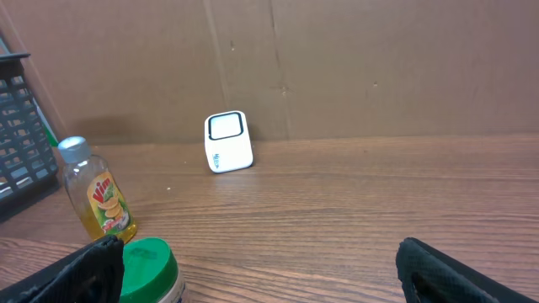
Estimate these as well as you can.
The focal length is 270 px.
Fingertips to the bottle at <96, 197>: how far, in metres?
That's about 0.357m.

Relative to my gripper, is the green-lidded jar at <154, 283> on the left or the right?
Easy: left.

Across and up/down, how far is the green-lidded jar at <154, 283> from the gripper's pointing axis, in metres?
You'd move 0.094m left and 0.123m down.

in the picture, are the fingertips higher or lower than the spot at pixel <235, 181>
The fingertips are lower in the picture.

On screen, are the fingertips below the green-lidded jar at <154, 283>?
No.

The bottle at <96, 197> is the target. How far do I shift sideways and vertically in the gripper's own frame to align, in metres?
It's 0.232m left and 0.139m down in the gripper's frame.

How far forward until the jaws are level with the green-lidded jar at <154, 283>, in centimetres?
Approximately 8.7cm.

